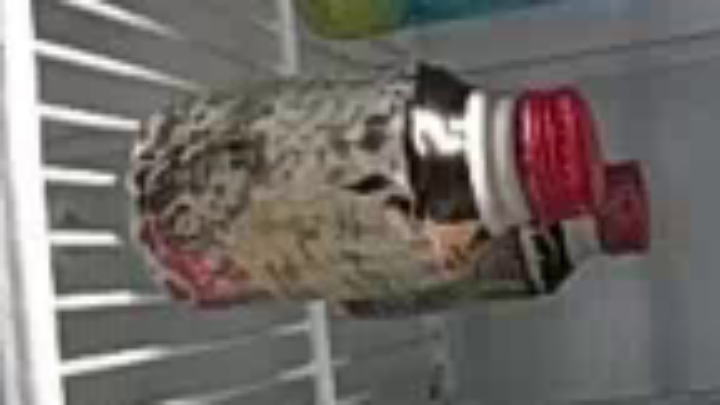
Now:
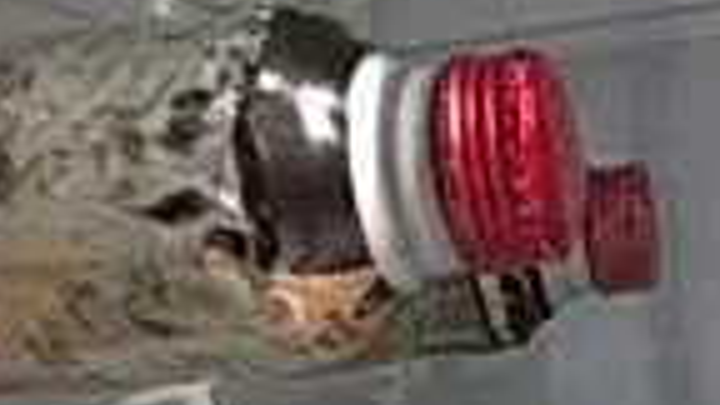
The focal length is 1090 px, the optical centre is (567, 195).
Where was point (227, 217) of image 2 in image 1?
[399, 189]
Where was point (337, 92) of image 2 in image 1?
[458, 114]
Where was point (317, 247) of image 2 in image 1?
[449, 206]
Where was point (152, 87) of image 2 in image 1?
[349, 113]
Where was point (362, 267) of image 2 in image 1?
[473, 219]
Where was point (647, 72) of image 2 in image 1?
[637, 90]
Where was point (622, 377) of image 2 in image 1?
[621, 331]
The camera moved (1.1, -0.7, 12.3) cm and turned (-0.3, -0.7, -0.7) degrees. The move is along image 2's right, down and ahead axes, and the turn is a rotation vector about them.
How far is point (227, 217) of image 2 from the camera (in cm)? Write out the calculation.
Same point in image 1: (399, 189)
Lens distortion: small
Corrected for the turn = (399, 189) rotated by (0.3, 0.7, 0.7) degrees = (413, 181)
Parallax in x = 413 − 227 = 186 px
Pixels from centre = 413 − 567 = -154 px
Depth = (focal length × move right − pixels from centre × move ahead) / parallax = (1090 × 1.1 − (-154) × 12.3) / 186 = (1199 − (-1894.2)) / 186 = 3093.2 / 186 = 16.6 cm
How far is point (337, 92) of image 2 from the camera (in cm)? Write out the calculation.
Same point in image 1: (458, 114)
Lens distortion: small
Corrected for the turn = (458, 114) rotated by (0.3, 0.7, 0.7) degrees = (472, 107)
Parallax in x = 472 − 337 = 135 px
Pixels from centre = 472 − 567 = -95 px
Depth = (focal length × move right − pixels from centre × move ahead) / parallax = (1090 × 1.1 − (-95) × 12.3) / 135 = (1199 − (-1168.5)) / 135 = 2367.5 / 135 = 17.5 cm
